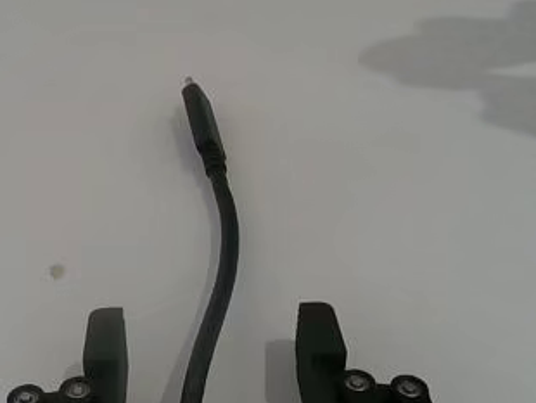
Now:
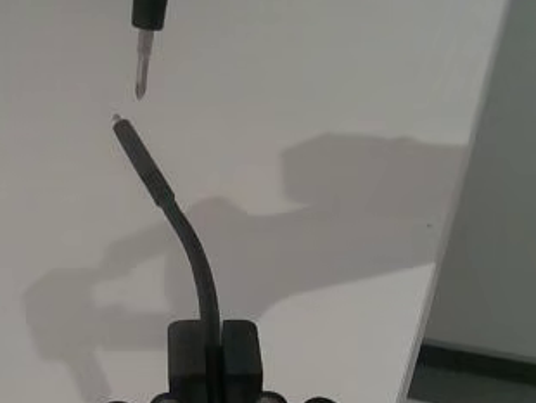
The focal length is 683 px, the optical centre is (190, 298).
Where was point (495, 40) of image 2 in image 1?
out of view
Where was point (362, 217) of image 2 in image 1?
out of view
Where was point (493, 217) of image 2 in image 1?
out of view
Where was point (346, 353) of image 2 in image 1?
out of view
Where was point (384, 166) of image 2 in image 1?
out of view
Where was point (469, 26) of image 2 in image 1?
out of view
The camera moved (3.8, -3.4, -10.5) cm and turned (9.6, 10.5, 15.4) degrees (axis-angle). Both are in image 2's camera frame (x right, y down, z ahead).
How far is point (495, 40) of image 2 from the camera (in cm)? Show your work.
Match in image 1: out of view, so can't triangulate
Estimated depth: about 43.7 cm
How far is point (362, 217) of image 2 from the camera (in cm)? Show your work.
Match in image 1: out of view, so can't triangulate
Estimated depth: about 34.2 cm
